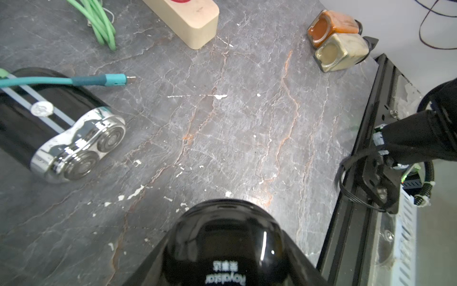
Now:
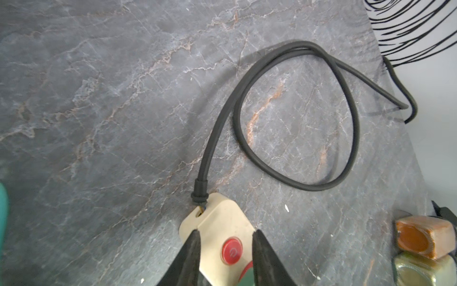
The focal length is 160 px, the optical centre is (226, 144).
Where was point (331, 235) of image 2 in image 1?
[237, 24]
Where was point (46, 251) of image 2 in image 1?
out of view
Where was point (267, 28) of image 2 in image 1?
out of view
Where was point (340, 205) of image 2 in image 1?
[241, 9]
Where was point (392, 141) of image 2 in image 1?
out of view
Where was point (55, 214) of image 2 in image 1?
out of view
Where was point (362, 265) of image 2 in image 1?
[279, 51]
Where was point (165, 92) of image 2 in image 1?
out of view
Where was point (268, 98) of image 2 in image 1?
out of view
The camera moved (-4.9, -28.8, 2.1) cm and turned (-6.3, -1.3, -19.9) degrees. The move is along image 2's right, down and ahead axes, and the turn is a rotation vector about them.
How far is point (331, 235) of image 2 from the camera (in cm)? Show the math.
Same point in image 1: (237, 24)
Lens distortion: small, but non-square pixels can throw off triangulation
Depth by eye ~ 20.2 cm
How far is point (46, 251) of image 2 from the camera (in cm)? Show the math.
Same point in image 1: out of view, so can't triangulate
Depth by eye ~ 9.7 cm
